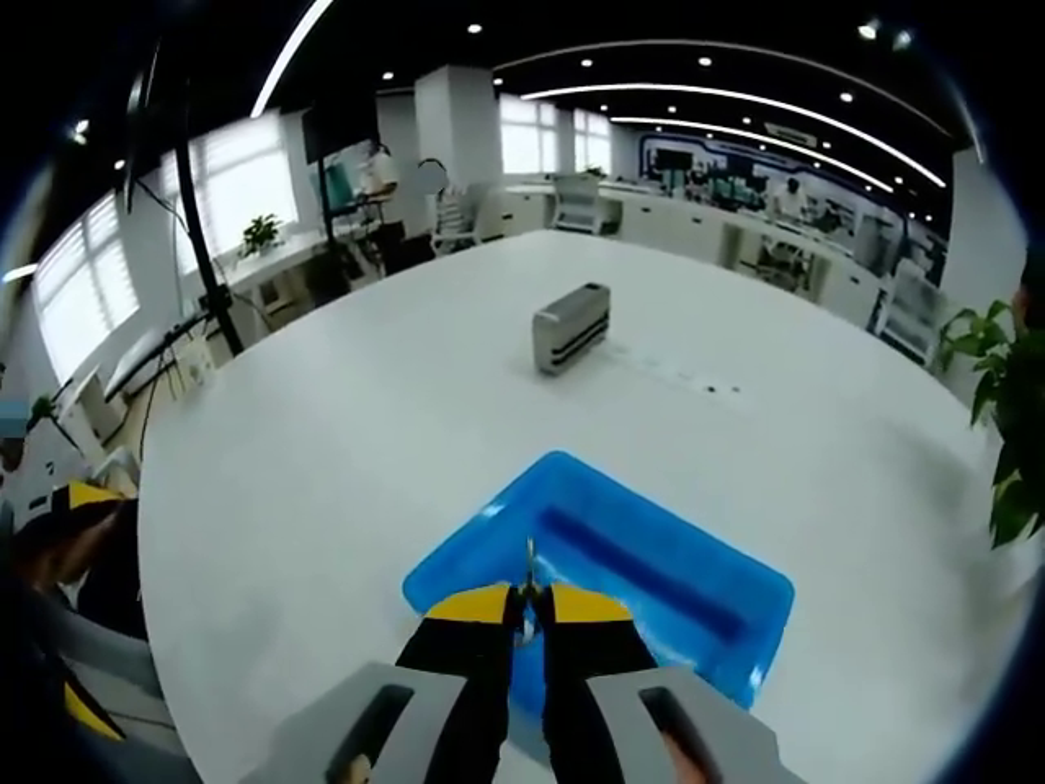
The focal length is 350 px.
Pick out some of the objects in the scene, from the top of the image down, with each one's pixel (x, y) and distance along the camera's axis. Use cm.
- computer monitor: [667, 160], 363.9 cm
- computer monitor: [738, 165], 312.7 cm
- gray office chair: [577, 196], 230.5 cm
- green potted plant: [262, 234], 183.1 cm
- black metal stand: [337, 252], 143.1 cm
- white desk: [249, 273], 133.9 cm
- gray metal box: [570, 327], 33.2 cm
- blue plastic tray: [699, 603], 16.7 cm

